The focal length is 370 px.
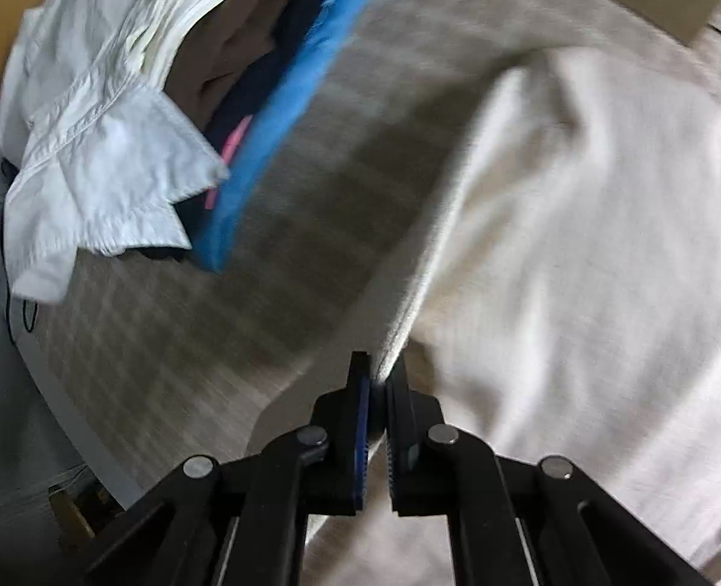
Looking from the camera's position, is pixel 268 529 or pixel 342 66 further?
pixel 342 66

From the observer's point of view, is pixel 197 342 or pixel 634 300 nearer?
pixel 634 300

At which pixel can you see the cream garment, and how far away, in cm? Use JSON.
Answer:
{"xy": [617, 256], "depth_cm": 17.7}

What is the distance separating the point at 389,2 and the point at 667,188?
0.753 feet

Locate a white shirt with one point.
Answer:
(100, 105)

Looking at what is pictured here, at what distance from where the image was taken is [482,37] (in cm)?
18.9

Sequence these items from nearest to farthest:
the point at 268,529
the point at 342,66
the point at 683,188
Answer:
the point at 268,529 < the point at 683,188 < the point at 342,66

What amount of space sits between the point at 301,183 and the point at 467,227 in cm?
10.8

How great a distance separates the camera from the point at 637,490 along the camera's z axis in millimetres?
166

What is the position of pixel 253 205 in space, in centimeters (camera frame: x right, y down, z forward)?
(-7.4, -5.8, 23.9)

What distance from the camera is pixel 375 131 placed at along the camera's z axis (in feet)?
0.698

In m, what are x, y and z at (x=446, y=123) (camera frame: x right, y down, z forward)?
(0.051, -0.101, 0.199)

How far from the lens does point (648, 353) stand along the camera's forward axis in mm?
170

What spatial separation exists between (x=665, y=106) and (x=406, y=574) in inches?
14.68

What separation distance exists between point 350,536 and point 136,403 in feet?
0.727

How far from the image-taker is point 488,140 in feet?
0.613

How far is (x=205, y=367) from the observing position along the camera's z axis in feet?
0.845

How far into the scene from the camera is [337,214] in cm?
22.2

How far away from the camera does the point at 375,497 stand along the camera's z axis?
0.210 metres
